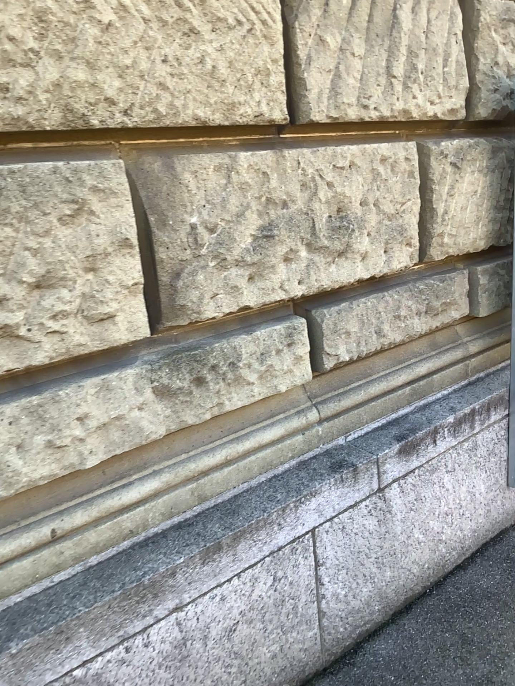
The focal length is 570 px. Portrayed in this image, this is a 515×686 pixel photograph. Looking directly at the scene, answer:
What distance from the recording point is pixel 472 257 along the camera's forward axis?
2389 mm

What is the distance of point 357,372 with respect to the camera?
205cm

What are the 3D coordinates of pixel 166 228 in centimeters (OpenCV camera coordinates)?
(-23, -28, 148)

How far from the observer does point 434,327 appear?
7.41 feet

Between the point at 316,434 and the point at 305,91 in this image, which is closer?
the point at 305,91

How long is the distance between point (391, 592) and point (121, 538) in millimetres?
1110

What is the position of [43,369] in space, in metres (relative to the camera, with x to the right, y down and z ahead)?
(-0.51, 0.08, 1.37)

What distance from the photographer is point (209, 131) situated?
157cm

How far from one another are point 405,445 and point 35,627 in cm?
129

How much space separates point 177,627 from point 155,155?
1224 mm

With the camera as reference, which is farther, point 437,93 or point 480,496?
point 480,496

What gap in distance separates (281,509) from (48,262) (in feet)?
3.15

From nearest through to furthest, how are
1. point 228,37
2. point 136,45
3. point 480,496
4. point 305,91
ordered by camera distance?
point 136,45, point 228,37, point 305,91, point 480,496

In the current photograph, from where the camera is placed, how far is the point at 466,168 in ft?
7.19

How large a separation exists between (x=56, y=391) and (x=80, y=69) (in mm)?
727

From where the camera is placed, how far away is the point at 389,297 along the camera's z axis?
6.66ft

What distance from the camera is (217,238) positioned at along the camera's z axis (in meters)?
1.55

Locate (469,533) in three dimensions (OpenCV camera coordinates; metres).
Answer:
(0.89, 0.83, 2.38)

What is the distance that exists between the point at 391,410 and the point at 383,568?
56 cm

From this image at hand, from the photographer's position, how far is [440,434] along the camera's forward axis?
212 centimetres

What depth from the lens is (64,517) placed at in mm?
1406

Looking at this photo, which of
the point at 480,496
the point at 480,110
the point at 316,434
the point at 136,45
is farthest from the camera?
the point at 480,496

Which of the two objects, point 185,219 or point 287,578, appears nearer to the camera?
point 185,219
